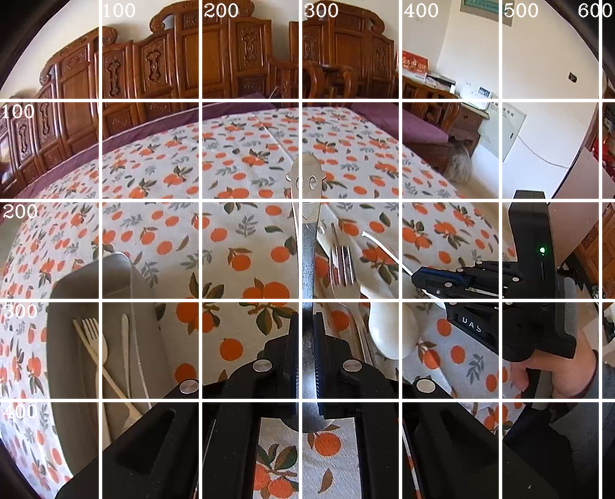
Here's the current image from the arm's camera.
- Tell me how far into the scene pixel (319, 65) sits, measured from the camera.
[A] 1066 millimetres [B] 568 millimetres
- B
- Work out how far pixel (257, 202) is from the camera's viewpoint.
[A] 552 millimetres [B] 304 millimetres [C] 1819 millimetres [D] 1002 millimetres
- B
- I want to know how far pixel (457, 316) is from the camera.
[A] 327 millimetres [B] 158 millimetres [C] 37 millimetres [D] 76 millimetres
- B
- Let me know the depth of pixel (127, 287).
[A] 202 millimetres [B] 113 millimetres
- A
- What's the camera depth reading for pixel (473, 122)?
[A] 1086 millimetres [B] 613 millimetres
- A
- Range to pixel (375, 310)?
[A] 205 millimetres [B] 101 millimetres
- A
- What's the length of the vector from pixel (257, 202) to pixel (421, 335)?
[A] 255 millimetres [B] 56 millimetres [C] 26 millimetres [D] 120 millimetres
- A
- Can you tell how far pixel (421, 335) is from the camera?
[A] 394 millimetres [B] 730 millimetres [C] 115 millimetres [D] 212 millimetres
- D
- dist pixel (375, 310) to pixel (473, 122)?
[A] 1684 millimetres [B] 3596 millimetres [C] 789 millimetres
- A
